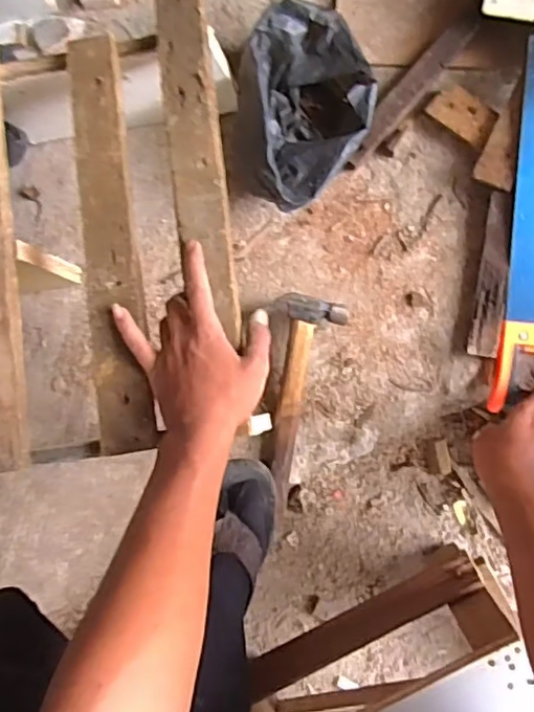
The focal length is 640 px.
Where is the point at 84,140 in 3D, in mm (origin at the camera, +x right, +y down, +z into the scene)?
(-164, -196, 581)

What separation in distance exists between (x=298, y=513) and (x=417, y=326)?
0.250m

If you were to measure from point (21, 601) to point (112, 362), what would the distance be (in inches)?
7.57

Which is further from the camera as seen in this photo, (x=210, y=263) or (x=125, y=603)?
(x=210, y=263)

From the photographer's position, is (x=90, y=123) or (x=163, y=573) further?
(x=90, y=123)

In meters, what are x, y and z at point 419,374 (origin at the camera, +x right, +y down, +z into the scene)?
(0.171, 0.020, 0.700)

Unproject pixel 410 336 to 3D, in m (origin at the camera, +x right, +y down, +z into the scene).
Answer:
(0.162, -0.022, 0.699)

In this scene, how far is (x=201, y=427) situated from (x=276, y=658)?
26.9cm

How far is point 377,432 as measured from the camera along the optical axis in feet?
2.331

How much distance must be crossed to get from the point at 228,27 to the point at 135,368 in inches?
17.81

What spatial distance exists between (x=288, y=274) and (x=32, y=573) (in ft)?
1.420

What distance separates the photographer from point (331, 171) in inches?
26.48

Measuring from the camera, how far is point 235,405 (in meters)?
0.511

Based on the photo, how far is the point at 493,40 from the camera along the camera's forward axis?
0.685 metres

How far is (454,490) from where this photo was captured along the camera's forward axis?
2.338 feet

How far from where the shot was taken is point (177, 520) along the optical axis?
42.6 centimetres

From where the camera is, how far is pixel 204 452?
0.474 meters

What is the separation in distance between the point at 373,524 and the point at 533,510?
0.252m

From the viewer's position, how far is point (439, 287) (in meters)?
0.697

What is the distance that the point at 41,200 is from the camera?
0.767 meters

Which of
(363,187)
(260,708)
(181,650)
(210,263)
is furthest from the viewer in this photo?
(363,187)

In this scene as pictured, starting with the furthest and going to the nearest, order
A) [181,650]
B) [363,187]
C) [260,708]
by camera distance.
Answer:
1. [363,187]
2. [260,708]
3. [181,650]

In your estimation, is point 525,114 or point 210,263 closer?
point 210,263
